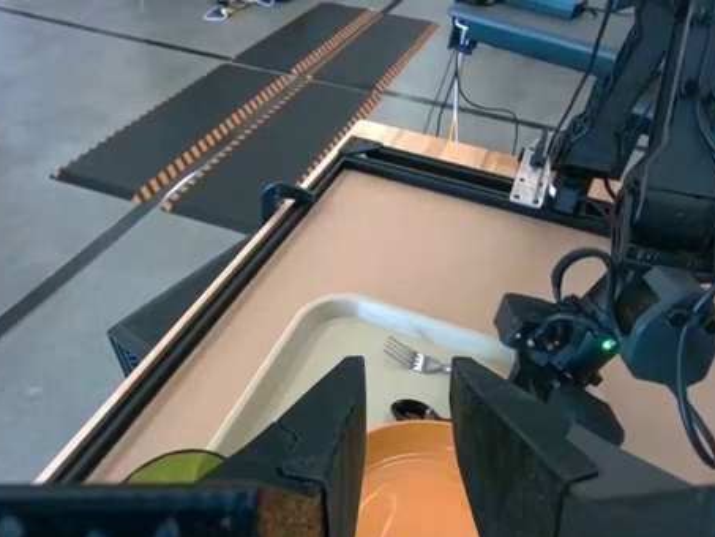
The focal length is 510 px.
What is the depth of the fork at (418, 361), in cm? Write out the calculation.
Actual span ~ 7.2 cm
Opposite edges: (384, 344), (439, 372)
Span in pixels = sqrt((439 - 384)**2 + (372 - 344)**2) = 62 px
Depth = focal length * actual span / span in pixels = 510 * 7.2 / 62 = 59.2 cm
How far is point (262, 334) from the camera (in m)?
0.63
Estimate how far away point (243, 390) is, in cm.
57.0
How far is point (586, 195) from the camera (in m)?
0.82
